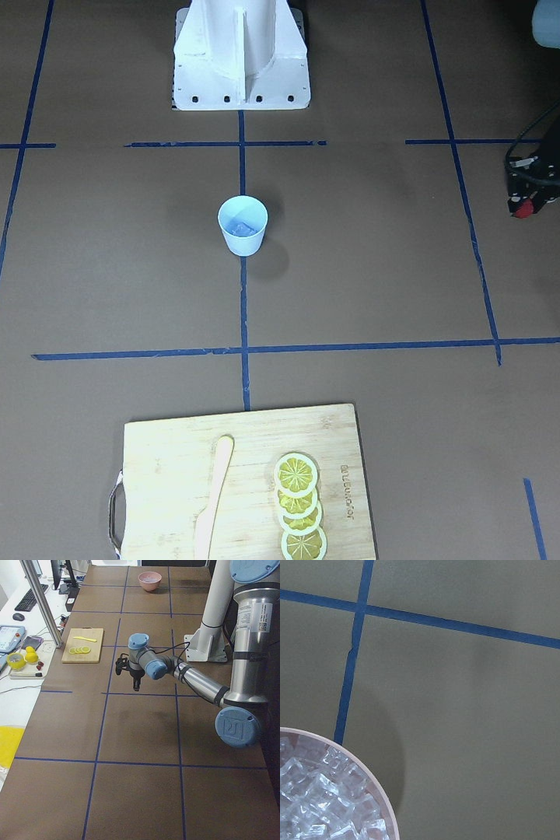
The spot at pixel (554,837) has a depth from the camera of 39.5 centimeters.
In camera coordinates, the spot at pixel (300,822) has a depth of 30.8 centimeters.
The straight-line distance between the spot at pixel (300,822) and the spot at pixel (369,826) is 6.2 centimeters.
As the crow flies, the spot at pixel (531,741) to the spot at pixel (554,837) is 10.9 centimeters.
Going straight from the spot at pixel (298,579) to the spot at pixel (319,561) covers 2.9 centimeters.
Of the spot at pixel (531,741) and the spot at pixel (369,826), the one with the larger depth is the spot at pixel (531,741).
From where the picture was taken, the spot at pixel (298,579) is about 35.9 centimeters away.
